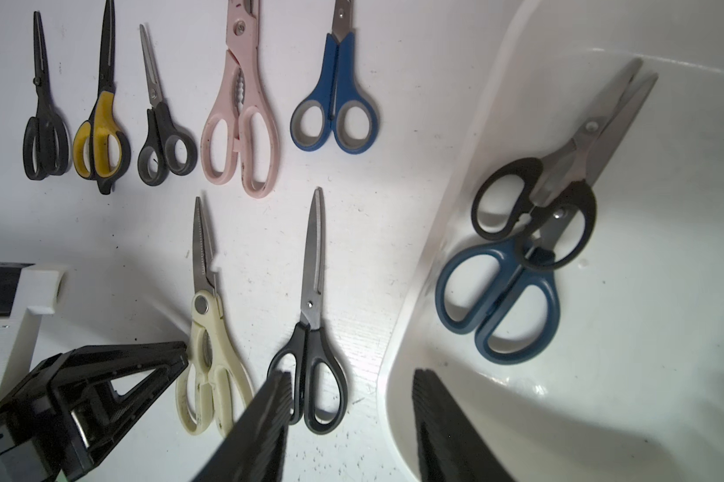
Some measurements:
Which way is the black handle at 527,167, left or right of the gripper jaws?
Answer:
Right.
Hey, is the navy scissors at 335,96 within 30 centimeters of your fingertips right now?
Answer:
Yep.
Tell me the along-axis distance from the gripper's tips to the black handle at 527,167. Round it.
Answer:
Approx. 4 inches.
